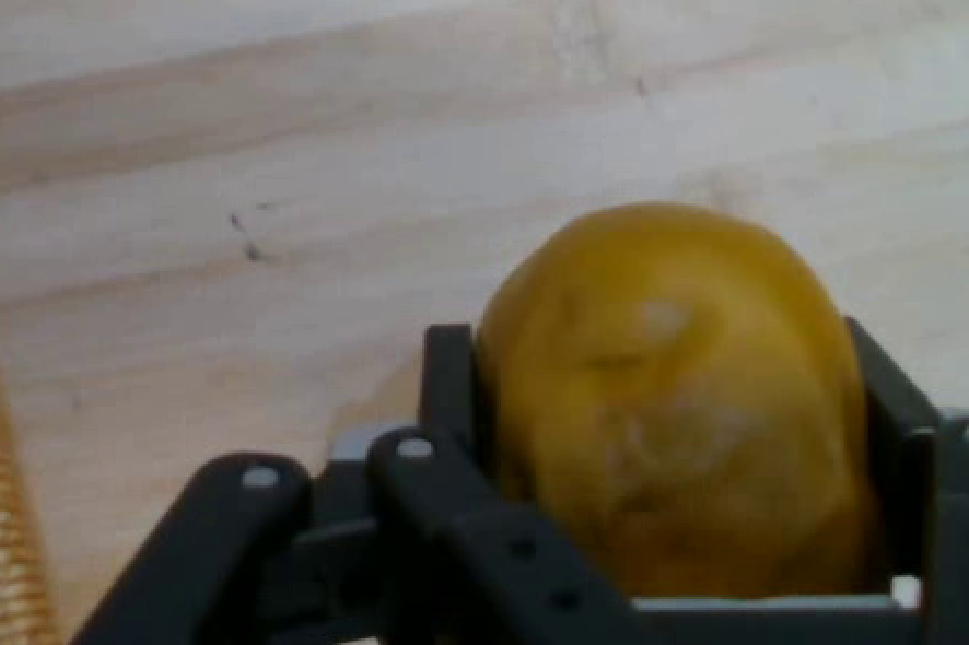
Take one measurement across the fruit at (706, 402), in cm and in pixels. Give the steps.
True size ≈ 4.4 cm
Edge pixels: (490, 428), (863, 384)
Apparent size = √((863 − 490)² + (428 − 384)²) = 376 px
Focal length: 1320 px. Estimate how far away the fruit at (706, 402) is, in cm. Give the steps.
Distance = focal length × true size / apparent size = 1320 × 4.4 / 376 = 15.4 cm
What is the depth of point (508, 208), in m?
0.295
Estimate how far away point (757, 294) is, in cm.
15.4
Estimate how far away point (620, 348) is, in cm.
15.0
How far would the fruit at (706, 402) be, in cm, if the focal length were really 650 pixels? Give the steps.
Distance = focal length × true size / apparent size = 650 × 4.4 / 376 = 7.6 cm
